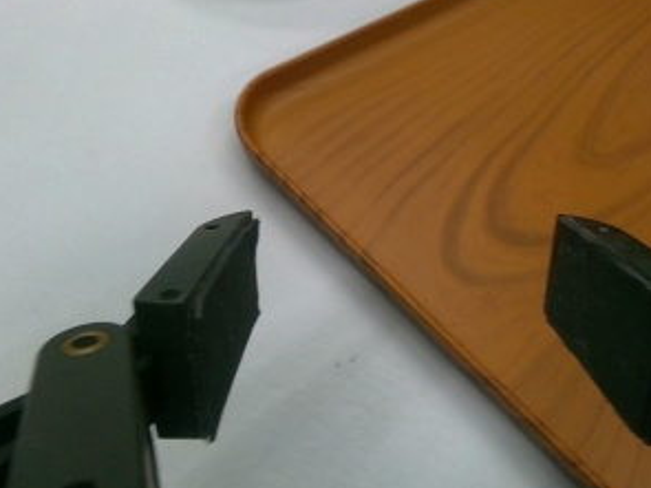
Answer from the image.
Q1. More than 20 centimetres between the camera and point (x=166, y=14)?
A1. Yep

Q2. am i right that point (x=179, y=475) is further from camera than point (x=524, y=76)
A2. Nope

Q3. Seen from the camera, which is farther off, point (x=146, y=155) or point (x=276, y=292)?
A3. Point (x=146, y=155)

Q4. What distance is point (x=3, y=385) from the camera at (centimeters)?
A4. Approximately 14.9 centimetres

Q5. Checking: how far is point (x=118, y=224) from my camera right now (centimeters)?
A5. Approximately 18.0 centimetres

